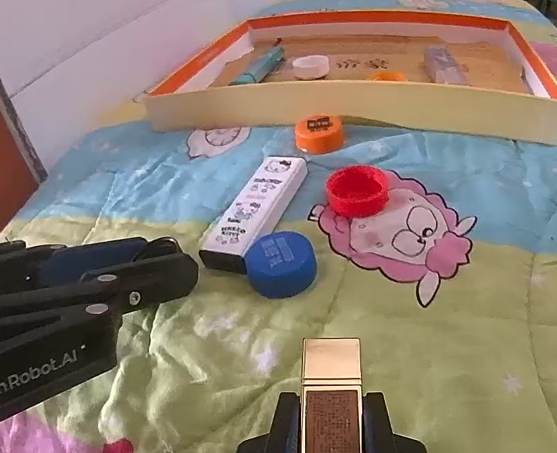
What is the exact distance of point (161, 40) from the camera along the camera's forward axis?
0.467 meters

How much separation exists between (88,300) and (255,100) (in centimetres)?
19.4

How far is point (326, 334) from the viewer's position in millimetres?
151

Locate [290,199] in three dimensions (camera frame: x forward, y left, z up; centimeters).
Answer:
(21.3, -0.6, 1.4)

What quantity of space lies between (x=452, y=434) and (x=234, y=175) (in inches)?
7.33

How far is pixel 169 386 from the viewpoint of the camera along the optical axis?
0.147 meters

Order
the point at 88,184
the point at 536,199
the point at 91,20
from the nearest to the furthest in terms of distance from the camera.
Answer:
1. the point at 536,199
2. the point at 88,184
3. the point at 91,20

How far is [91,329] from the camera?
0.100 meters

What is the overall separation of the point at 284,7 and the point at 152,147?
0.501 metres

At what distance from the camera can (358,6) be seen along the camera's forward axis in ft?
1.920

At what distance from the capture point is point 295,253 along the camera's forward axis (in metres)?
0.170

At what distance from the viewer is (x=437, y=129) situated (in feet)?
0.815

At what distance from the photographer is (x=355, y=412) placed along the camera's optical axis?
0.100 meters

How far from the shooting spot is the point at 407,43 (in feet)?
1.279

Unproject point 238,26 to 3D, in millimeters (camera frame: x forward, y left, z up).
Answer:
(431, 52, 230)

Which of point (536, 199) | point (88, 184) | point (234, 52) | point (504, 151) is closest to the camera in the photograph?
point (536, 199)

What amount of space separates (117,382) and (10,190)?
0.244m

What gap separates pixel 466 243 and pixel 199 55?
30.7cm

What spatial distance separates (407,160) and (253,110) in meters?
0.115

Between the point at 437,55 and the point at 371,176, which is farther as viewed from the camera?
the point at 437,55

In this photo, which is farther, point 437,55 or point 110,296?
point 437,55

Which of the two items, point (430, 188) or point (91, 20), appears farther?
point (91, 20)

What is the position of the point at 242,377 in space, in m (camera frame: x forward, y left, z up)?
(0.145, 0.014, -0.055)
